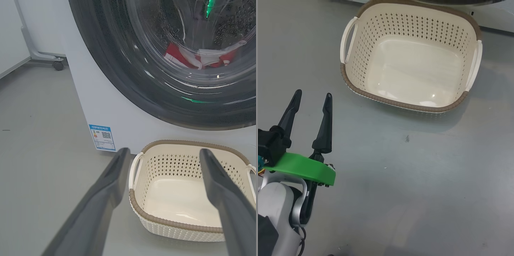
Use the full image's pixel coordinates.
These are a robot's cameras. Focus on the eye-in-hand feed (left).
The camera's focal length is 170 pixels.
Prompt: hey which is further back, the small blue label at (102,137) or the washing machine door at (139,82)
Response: small blue label

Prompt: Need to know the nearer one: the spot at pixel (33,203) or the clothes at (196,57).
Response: clothes at (196,57)

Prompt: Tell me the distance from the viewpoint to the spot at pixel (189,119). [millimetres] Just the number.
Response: 394

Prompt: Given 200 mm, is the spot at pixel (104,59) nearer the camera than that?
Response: No.

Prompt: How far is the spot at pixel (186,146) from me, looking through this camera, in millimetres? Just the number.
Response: 470

